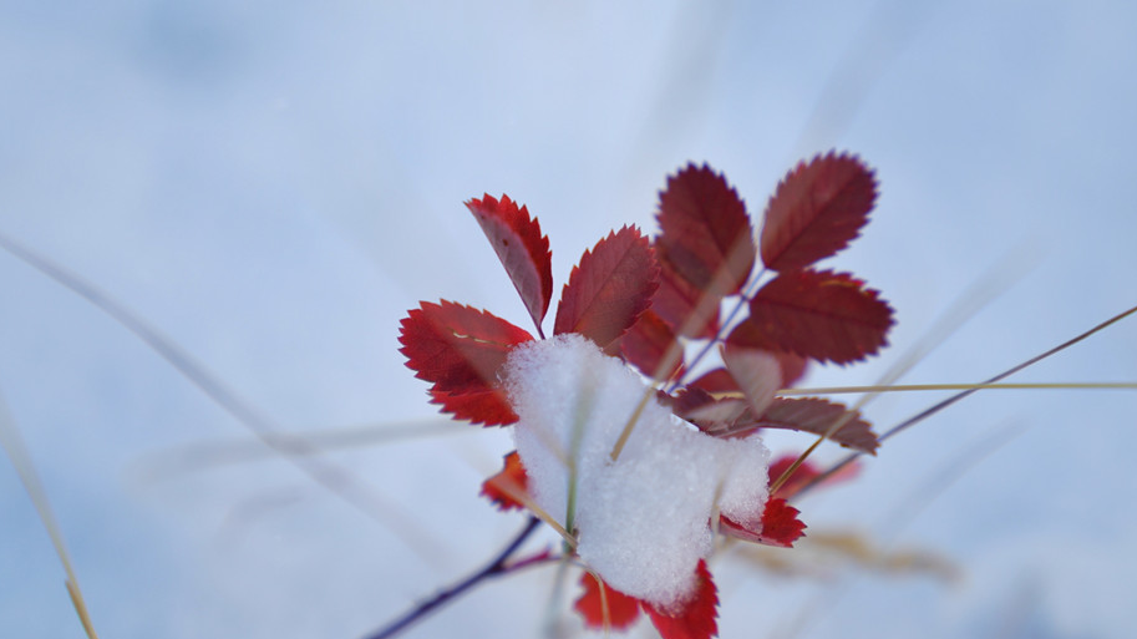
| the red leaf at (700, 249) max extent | 2.1 cm |
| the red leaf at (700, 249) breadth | 1.2 cm |
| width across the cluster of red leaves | 5.2 cm |
